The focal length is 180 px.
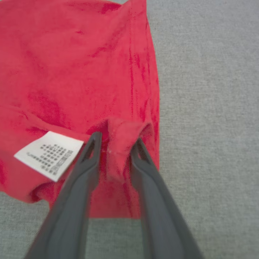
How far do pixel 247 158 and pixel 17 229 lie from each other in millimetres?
175

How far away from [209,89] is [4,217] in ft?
0.632

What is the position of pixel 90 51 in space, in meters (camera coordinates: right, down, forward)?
(-0.036, -0.071, 0.158)

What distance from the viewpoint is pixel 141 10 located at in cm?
19.1

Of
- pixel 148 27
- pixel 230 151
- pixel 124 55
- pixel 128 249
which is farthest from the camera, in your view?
pixel 148 27

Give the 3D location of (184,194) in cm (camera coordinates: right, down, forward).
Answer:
(3.9, 4.6, 12.8)

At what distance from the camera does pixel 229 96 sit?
0.523 ft

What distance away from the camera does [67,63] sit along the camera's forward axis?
0.150 metres

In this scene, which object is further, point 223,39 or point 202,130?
point 223,39

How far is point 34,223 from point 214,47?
8.79 inches

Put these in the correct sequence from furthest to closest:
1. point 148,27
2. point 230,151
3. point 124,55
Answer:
point 148,27 → point 124,55 → point 230,151

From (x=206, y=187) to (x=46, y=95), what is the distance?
0.467ft

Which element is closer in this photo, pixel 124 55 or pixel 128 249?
pixel 128 249

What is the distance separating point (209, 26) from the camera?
19.7cm

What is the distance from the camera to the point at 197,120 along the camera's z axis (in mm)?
148

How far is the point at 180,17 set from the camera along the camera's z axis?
0.203 metres

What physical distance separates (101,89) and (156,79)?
0.166 ft

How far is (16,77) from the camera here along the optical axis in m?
0.152

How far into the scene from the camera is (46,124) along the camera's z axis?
0.412ft

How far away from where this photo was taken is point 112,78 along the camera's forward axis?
153 mm

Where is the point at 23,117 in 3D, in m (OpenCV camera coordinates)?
(-0.081, -0.009, 0.127)

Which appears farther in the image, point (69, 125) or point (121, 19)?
point (121, 19)

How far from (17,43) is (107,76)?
10.1 cm
